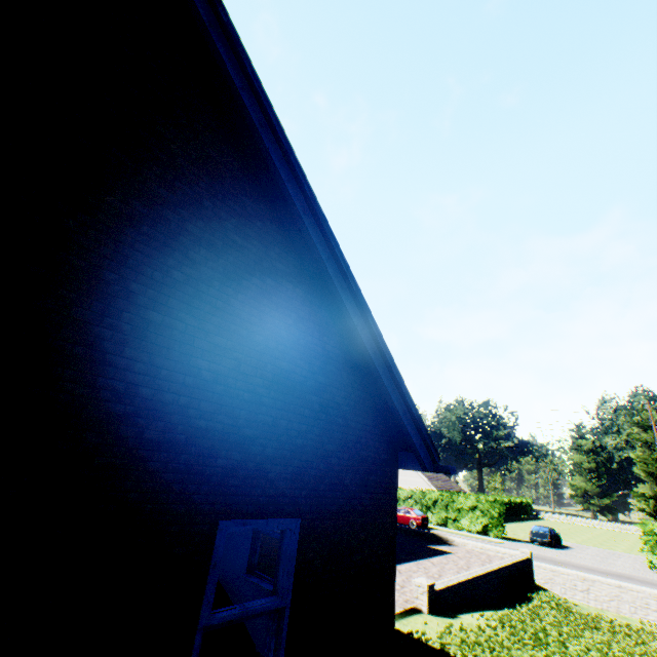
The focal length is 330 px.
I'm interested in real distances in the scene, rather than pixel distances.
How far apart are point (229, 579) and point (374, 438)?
4702 mm

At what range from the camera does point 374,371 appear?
4578 mm

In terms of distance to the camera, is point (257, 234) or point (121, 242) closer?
point (121, 242)

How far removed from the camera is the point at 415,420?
492 centimetres

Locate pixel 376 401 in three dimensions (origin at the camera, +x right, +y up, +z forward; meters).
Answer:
(0.75, -1.15, 5.15)

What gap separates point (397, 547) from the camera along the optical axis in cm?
1502

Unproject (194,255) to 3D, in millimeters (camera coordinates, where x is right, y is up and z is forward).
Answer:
(-1379, 755, 3381)

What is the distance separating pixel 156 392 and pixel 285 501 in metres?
1.87

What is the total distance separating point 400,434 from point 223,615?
3.23 meters

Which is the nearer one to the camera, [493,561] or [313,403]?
[313,403]

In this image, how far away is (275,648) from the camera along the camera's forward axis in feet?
10.7

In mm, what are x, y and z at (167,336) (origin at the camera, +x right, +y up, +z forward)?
(-1480, -71, 3025)

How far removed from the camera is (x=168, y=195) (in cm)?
329

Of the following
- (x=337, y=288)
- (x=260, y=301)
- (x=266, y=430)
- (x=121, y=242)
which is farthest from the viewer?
(x=337, y=288)

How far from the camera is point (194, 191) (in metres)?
3.52

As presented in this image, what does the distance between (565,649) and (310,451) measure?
8305mm

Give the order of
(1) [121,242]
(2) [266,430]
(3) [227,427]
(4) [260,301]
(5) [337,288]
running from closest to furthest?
(1) [121,242], (3) [227,427], (2) [266,430], (4) [260,301], (5) [337,288]

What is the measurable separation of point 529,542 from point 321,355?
129ft

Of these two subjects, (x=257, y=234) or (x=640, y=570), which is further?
(x=640, y=570)

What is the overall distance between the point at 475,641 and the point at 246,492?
24.7 feet

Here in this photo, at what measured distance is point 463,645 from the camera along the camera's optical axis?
6.80 m

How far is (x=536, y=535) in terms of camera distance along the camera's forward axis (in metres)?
30.7

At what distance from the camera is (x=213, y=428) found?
10.4 ft
